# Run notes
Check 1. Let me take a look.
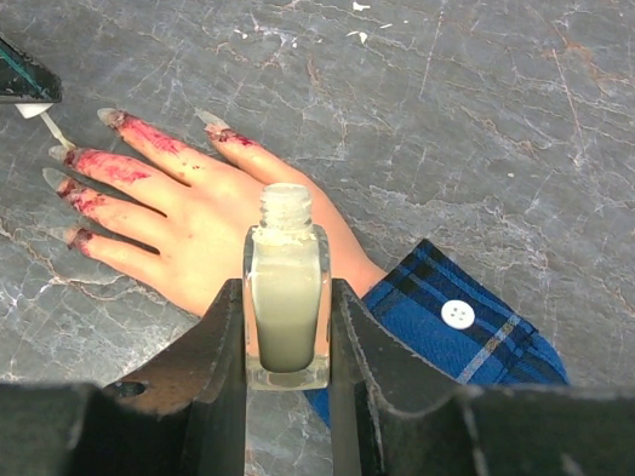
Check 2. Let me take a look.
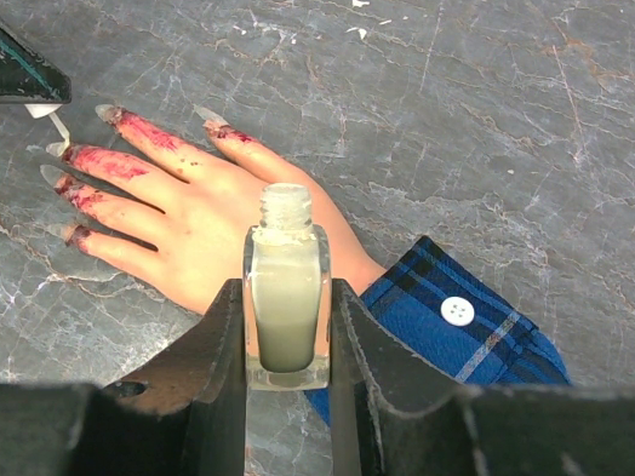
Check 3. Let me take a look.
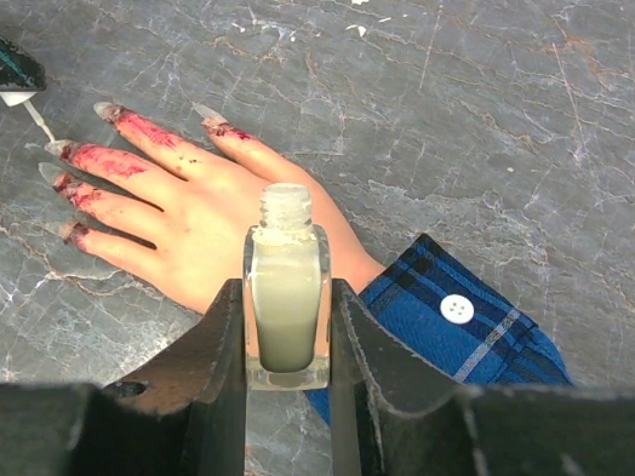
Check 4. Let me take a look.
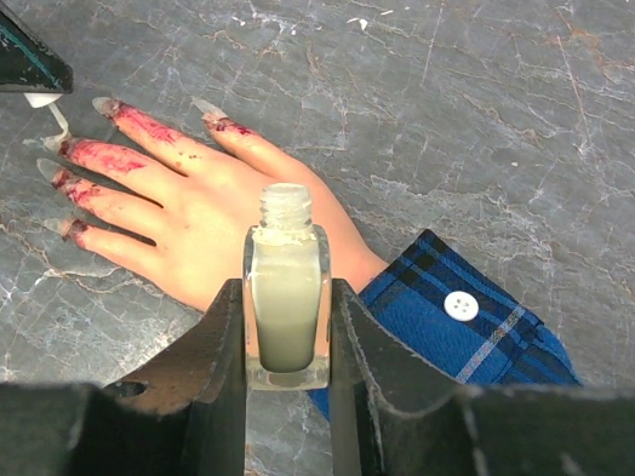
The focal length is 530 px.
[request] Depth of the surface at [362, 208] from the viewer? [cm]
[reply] Looks like 26.7 cm.
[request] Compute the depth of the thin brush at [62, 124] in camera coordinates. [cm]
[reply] It's 27.7 cm away.
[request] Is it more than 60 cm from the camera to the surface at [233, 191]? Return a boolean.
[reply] False
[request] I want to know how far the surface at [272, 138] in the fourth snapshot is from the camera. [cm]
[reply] The depth is 28.0 cm.
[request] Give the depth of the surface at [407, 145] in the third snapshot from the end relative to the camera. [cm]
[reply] 28.8 cm, roughly.
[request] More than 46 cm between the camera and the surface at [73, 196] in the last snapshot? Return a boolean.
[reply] False
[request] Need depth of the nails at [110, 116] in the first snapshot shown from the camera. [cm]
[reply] It's roughly 27.3 cm from the lens.
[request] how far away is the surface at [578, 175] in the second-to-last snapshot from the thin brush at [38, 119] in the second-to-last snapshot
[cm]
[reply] Around 29.5 cm, point to point.
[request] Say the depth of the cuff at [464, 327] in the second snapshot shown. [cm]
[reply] Somewhere near 19.8 cm.
